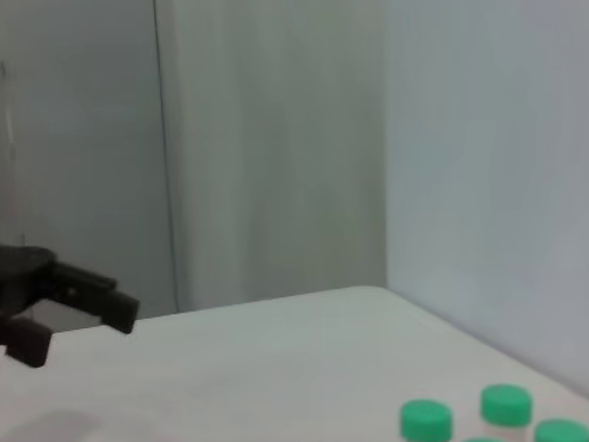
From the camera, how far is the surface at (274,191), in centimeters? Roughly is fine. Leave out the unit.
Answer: 122
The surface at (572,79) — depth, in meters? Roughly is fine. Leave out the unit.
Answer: 0.64
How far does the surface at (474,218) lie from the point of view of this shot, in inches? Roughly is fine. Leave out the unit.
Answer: 31
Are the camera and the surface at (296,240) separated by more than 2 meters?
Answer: Nope.
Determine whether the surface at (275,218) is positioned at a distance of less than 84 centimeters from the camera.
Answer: Nope.
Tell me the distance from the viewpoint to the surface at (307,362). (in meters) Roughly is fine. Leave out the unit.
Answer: 0.77
